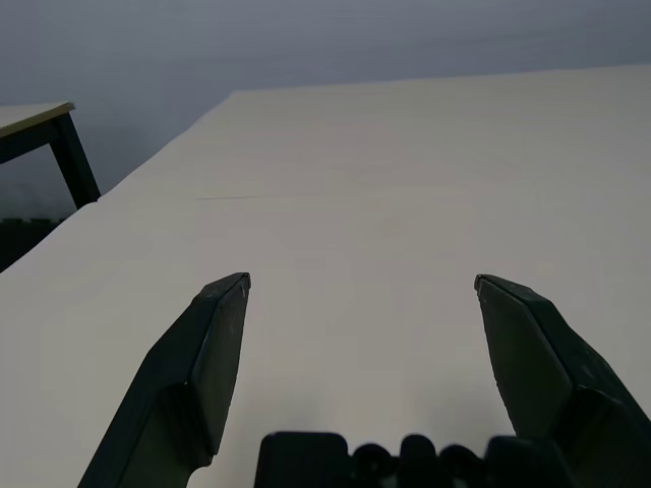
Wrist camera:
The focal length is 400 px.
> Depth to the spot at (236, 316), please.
109mm
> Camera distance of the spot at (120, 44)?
1006mm
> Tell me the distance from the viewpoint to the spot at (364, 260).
283mm
